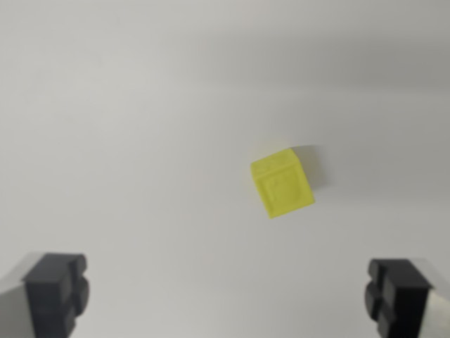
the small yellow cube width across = 5.3 cm
